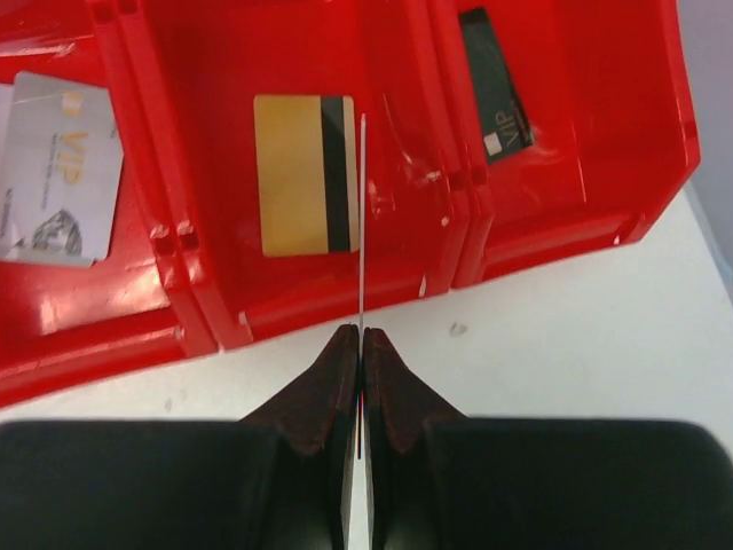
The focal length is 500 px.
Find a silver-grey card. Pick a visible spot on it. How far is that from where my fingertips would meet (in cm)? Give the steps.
Where the fingertips would meet: at (358, 335), depth: about 14.9 cm
Silver-grey card: at (53, 172), depth: about 24.2 cm
Forward = object depth - fingertip depth = 24.2 - 14.9 = 9.3 cm
Right of the fingertips: about -15.2 cm
Down from the fingertips: about -6.8 cm
Distance = sqrt(forward^2 + right^2 + down^2) = sqrt(9.3^2 + (-15.2)^2 + (-6.8)^2) = 19.1 cm
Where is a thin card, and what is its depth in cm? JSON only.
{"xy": [362, 229], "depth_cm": 27.3}
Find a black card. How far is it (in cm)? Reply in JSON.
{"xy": [501, 99], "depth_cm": 28.9}
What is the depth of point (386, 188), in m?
0.280
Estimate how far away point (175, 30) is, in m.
0.250
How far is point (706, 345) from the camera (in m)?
0.345
